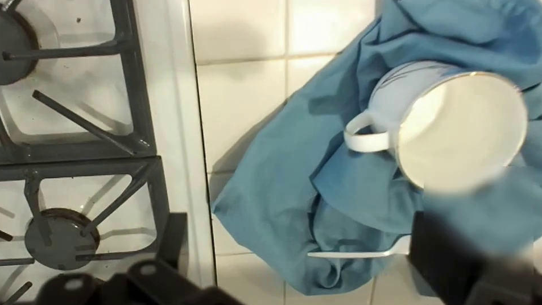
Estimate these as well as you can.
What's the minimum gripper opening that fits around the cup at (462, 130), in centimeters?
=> 11.4 centimeters
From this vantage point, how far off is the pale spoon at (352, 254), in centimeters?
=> 46.5 centimeters
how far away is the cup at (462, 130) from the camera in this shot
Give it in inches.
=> 12.2 inches
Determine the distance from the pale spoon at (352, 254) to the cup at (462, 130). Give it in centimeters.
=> 19.9 centimeters
